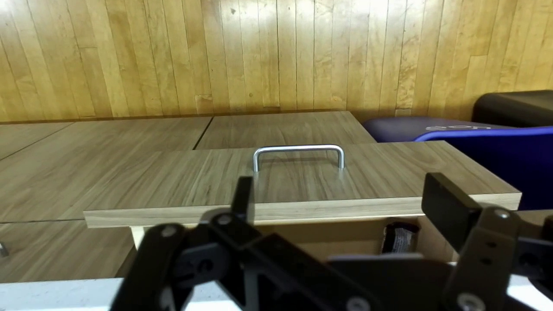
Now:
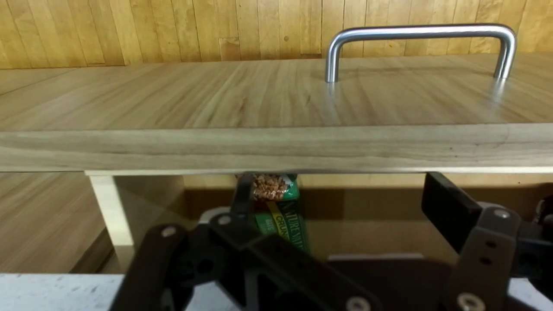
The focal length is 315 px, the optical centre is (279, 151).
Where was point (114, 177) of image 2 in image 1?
[144, 227]
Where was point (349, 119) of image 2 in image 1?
[255, 199]
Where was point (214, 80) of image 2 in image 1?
[194, 169]
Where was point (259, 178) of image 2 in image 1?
hidden
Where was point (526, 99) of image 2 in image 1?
[337, 185]
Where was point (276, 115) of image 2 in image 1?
[223, 197]
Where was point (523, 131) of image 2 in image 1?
[324, 203]
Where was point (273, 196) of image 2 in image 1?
hidden
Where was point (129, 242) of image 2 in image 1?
hidden
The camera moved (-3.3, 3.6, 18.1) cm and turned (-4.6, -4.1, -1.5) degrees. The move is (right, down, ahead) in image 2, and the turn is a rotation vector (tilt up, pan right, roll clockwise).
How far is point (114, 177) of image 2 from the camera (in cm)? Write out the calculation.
Same point in image 1: (144, 227)
Lens distortion: small
With the camera's turn undone = (144, 227) rotated by (4.6, 4.1, 1.5) degrees = (170, 196)
Disparity in x = 170 - 114 = 56 px
Pixels from centre = 170 - 279 = -109 px
Depth = (focal length * move right - pixels from centre * move ahead) / disparity = (315 * (-3.3) - (-109) * 18.1) / 56 = (-1039.5 - (-1972.9)) / 56 = 933.4 / 56 = 16.7 cm
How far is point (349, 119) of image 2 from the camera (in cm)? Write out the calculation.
Same point in image 1: (255, 199)
Lens distortion: small
With the camera's turn undone = (255, 199) rotated by (4.6, 4.1, 1.5) degrees = (277, 173)
Disparity in x = 277 - 349 = -72 px
Pixels from centre = 277 - 279 = -2 px
Depth = (focal length * move right - pixels from centre * move ahead) / disparity = (315 * (-3.3) - (-2) * 18.1) / (-72) = (-1039.5 - (-36.2)) / (-72) = -1003.3 / (-72) = 13.9 cm
